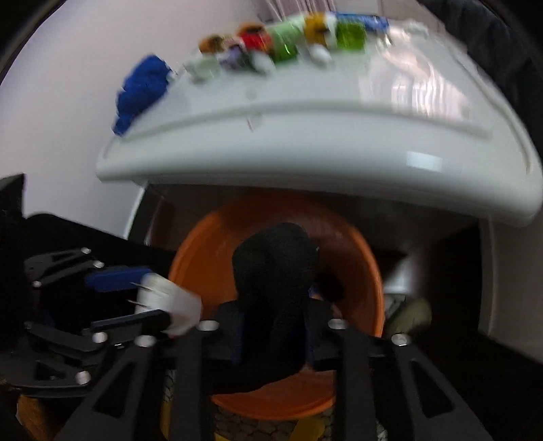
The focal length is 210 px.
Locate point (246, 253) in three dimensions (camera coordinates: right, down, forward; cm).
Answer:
(-1.2, 0.8, 9.7)

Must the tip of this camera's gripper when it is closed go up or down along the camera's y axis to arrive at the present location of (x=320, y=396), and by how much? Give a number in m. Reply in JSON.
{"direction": "down", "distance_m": 0.112}

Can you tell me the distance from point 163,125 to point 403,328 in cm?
51.4

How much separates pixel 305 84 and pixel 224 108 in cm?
8.5

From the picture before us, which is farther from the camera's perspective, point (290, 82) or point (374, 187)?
point (290, 82)

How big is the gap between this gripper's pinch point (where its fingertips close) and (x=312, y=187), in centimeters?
7.5

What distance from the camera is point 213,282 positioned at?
0.934 feet

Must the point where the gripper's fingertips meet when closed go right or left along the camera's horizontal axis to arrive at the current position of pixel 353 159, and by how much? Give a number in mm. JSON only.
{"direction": "right", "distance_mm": 49}

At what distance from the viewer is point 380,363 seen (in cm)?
6.4

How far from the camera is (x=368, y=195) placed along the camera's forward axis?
0.416 ft

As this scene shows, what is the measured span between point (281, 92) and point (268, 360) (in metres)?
0.21

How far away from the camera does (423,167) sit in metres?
0.10

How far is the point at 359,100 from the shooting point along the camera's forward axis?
13.5 cm

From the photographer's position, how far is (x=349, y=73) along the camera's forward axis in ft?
0.50

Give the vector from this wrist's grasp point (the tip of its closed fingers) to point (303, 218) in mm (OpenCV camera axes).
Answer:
(31, -54, 87)

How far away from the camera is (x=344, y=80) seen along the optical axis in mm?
151

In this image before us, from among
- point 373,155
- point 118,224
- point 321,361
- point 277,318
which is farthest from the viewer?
point 118,224

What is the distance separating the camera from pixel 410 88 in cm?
12.6

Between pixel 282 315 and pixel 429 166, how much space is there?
0.410ft

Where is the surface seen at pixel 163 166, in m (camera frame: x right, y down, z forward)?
(-0.109, -0.068, 0.178)

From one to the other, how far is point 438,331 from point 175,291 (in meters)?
0.49

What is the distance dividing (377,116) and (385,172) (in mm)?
55

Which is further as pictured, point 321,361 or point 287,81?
point 287,81

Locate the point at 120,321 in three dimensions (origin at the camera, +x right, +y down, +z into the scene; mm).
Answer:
(-87, 49, 89)

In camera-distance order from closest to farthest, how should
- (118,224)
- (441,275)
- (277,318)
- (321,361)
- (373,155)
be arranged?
(321,361)
(277,318)
(373,155)
(441,275)
(118,224)

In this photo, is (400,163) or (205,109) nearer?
(400,163)

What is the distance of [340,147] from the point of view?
12.3cm
